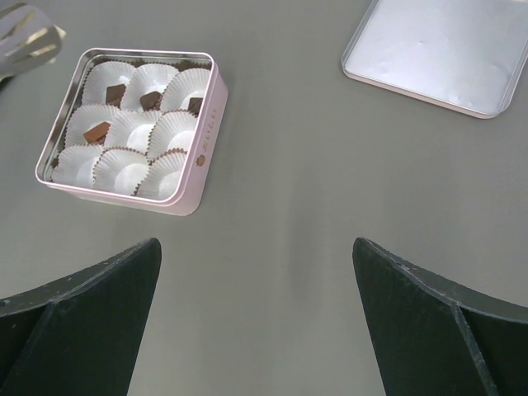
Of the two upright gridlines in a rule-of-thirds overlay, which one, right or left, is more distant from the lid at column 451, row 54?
left
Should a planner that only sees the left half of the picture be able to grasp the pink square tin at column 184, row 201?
yes
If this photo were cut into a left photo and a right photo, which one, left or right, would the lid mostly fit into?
right
